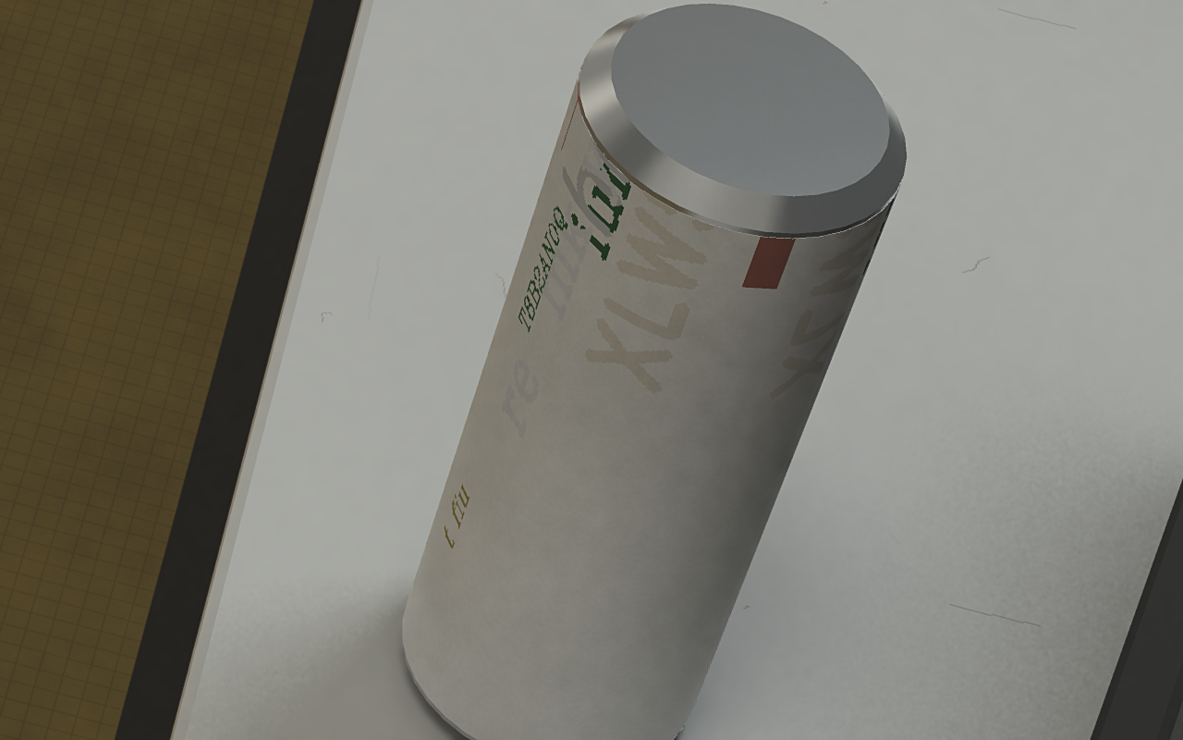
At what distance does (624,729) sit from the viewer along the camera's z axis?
0.766m

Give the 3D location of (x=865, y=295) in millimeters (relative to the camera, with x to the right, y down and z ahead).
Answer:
(54, -15, 887)

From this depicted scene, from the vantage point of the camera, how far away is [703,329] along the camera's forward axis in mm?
701

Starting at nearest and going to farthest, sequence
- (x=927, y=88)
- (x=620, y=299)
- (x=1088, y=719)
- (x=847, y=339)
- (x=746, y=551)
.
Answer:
(x=620, y=299) → (x=746, y=551) → (x=1088, y=719) → (x=847, y=339) → (x=927, y=88)

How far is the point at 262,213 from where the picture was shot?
50.09 inches

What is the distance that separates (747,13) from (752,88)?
1.9 centimetres

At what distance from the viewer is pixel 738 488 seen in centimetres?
73.0

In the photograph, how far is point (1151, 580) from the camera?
0.527 meters

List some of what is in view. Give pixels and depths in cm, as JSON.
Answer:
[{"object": "can", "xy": [650, 375], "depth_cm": 70.8}]

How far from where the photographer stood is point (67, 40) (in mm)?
2199

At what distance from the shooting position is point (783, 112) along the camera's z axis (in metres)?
0.703

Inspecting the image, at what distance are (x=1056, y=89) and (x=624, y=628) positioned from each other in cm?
24.7

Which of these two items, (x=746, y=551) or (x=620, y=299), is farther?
(x=746, y=551)

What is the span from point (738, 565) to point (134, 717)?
687 mm

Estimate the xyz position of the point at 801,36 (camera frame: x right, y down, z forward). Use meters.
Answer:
(0.033, -0.053, 0.718)

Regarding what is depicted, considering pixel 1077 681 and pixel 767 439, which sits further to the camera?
pixel 1077 681

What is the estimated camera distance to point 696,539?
28.94 inches

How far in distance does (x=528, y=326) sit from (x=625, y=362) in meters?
0.021
